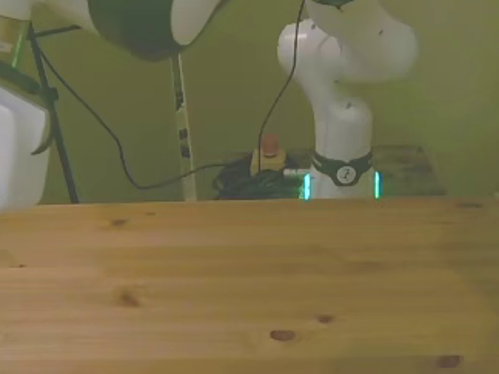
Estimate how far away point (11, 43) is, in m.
0.418
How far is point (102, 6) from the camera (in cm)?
42.7
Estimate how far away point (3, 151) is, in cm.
40.0
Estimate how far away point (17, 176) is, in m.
0.407
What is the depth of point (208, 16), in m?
0.464
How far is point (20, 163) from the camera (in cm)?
40.5
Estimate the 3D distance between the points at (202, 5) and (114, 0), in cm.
6.5
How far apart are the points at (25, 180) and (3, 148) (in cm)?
2.6
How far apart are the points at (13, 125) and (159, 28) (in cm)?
12.4
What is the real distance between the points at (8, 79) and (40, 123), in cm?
4.0
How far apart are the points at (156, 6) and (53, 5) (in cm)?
10.1
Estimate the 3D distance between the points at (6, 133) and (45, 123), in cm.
2.5
